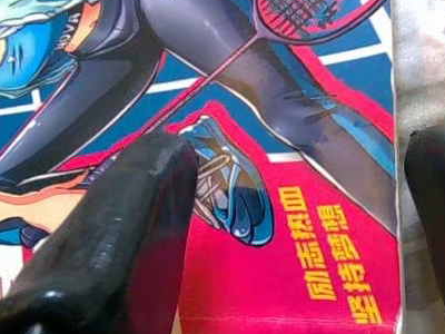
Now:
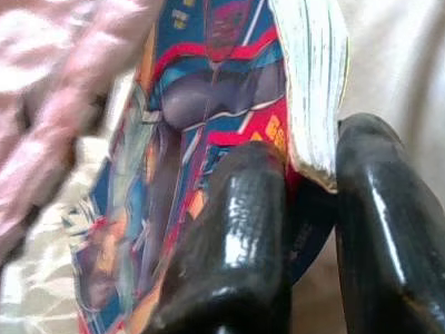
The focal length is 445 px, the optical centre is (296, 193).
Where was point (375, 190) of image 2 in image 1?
moved
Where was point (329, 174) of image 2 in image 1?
moved
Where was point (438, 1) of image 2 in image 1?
out of view
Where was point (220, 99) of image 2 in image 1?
moved
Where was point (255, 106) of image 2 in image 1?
moved
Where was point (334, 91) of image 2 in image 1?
moved
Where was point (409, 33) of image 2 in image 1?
out of view
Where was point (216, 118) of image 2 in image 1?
moved
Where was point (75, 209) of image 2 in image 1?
out of view
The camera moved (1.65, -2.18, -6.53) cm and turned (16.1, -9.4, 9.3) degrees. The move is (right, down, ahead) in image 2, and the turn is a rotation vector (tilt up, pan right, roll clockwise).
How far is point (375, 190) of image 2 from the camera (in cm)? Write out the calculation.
Same point in image 1: it moved, so can't triangulate
Depth by eye ≈ 6.7 cm
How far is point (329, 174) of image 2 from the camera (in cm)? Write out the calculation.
Same point in image 1: it moved, so can't triangulate
Depth by eye ≈ 7.6 cm
